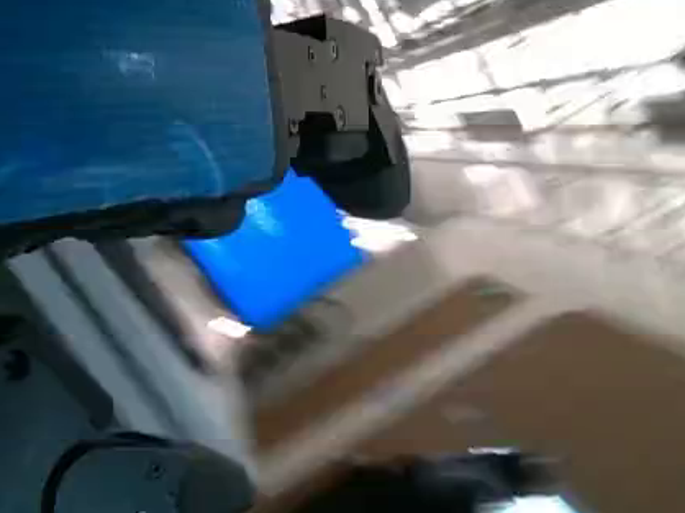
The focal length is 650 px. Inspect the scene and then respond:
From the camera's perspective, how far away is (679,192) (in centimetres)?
361.1

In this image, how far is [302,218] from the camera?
1.287 m

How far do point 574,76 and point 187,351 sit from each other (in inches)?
125.79

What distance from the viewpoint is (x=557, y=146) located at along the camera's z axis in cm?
422.7

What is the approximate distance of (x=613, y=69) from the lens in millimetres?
3494

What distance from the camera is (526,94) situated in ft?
13.810

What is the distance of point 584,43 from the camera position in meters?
3.569

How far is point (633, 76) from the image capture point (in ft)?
11.243

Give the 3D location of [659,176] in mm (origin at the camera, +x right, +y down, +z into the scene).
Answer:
(1716, -433, 3678)

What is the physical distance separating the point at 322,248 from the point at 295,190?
0.432 feet

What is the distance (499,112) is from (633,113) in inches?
41.76

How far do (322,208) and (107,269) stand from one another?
1.441 ft

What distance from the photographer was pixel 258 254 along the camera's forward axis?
4.213 feet

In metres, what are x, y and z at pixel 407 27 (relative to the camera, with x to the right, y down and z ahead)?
(0.441, -1.596, 4.608)

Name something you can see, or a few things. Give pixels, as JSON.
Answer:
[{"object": "blue tape", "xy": [63, 61]}]
